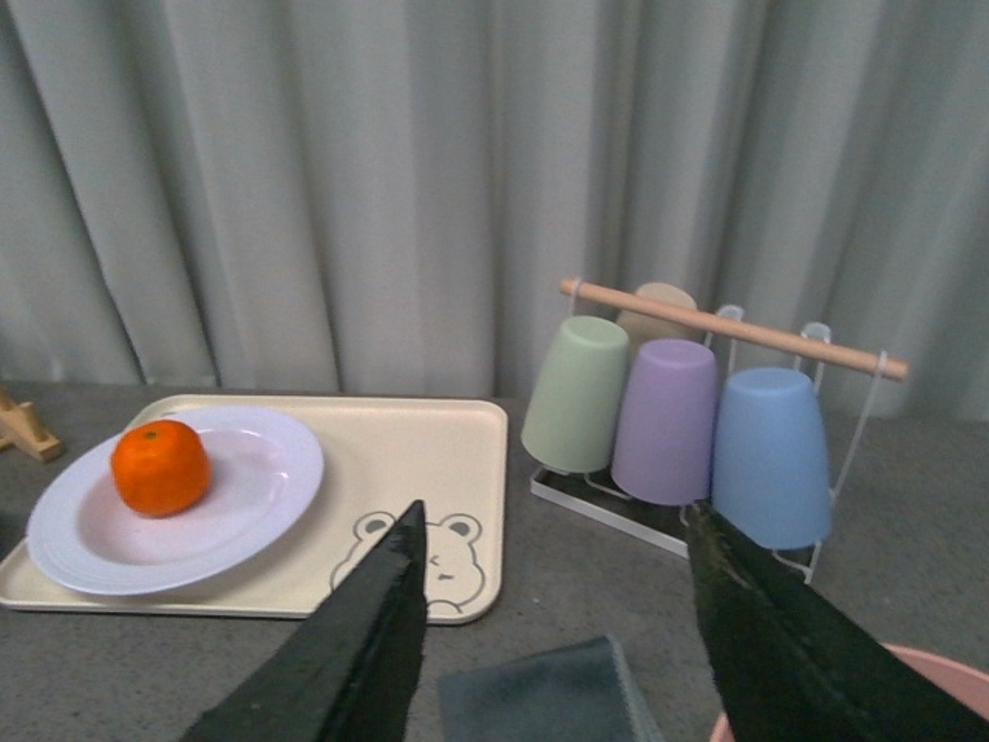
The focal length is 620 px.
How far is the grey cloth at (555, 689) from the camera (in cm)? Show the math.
Real size ≈ 12.2 cm
Opposite edges: (439, 689), (638, 689)
Apparent size = 638 − 439 = 199 px
Distance = focal length × real size / apparent size = 620 × 12.2 / 199 = 38.0 cm
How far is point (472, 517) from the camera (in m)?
0.528
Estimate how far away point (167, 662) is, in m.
0.407
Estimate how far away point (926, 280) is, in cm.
59.6
